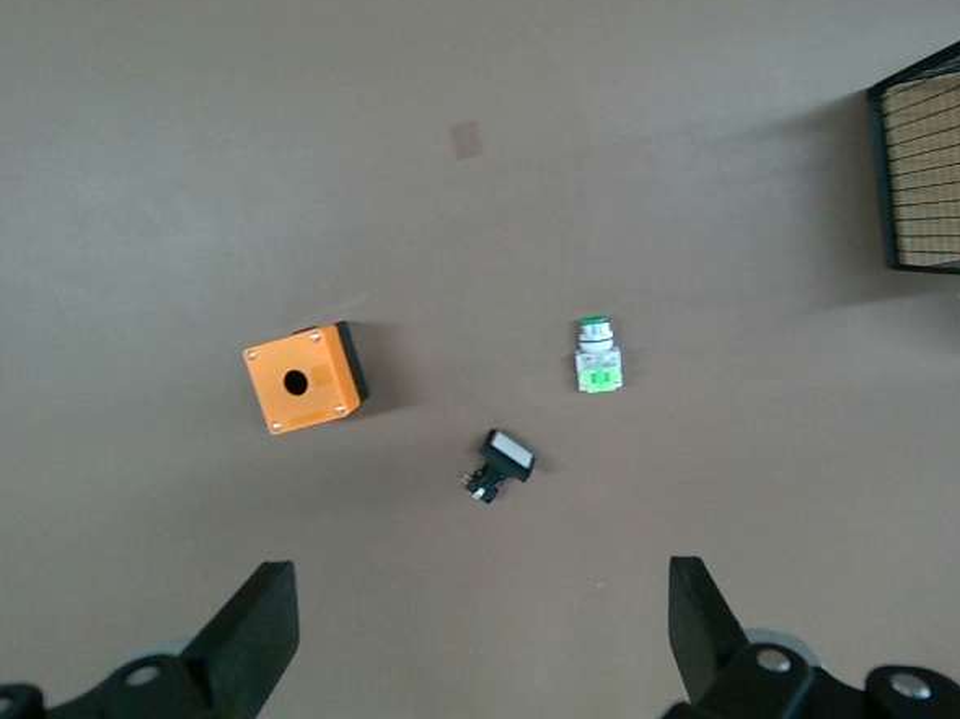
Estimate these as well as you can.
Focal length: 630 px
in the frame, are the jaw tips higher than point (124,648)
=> yes
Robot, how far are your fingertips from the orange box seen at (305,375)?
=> 399 mm
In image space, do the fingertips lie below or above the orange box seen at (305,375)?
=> below
